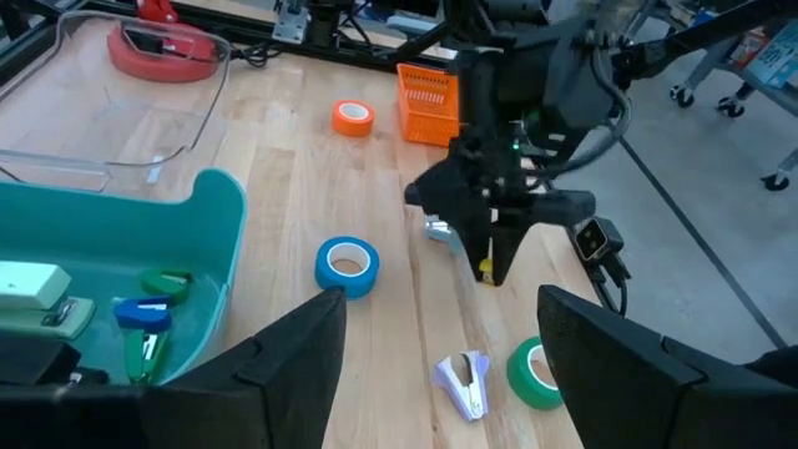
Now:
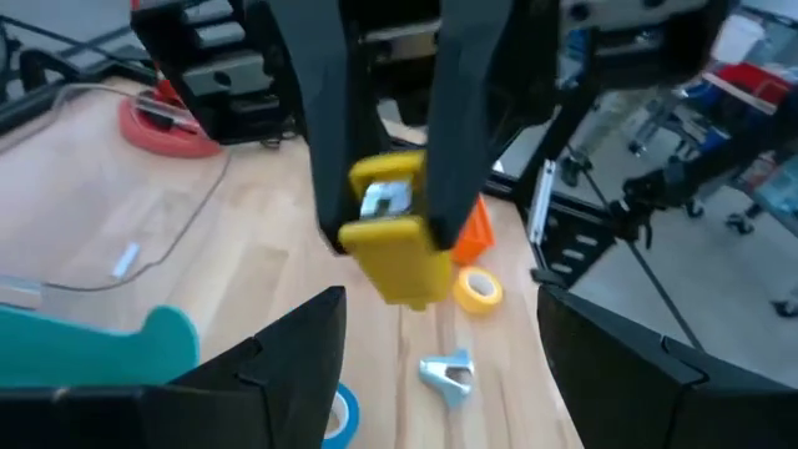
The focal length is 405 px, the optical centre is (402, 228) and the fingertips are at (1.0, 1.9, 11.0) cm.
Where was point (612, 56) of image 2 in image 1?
out of view
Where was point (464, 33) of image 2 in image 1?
out of view
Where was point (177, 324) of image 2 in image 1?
[225, 183]
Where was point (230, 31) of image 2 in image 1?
out of view
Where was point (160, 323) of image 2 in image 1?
[208, 184]
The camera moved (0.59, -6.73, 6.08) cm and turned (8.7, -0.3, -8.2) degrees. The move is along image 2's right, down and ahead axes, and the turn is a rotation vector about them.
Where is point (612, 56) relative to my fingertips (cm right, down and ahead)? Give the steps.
In image 1: out of view, so can't triangulate
Depth ≈ 13.4 cm
Right of the camera = (x − centre x) × depth / focal length = (612 − 402) × 13.4 / 405 = 6.9 cm
Down from the camera = (y − centre y) × depth / focal length = (56 − 228) × 13.4 / 405 = -5.7 cm
From the fingertips = (right, down, depth) − fingertips = (6.9, -5.7, 13.4) − (1.0, 1.9, 11.0) = (5.9, -7.6, 2.4) cm
Between the fingers? no
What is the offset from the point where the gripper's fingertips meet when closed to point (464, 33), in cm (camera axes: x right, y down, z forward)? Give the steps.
In image 1: out of view, so can't triangulate
Depth ≈ 9.1 cm
Right of the camera = (x − centre x) × depth / focal length = (464 − 402) × 9.1 / 405 = 1.4 cm
Down from the camera = (y − centre y) × depth / focal length = (33 − 228) × 9.1 / 405 = -4.4 cm
From the fingertips = (right, down, depth) − fingertips = (1.4, -4.4, 9.1) − (1.0, 1.9, 11.0) = (0.4, -6.3, -1.9) cm
Between the fingers? no
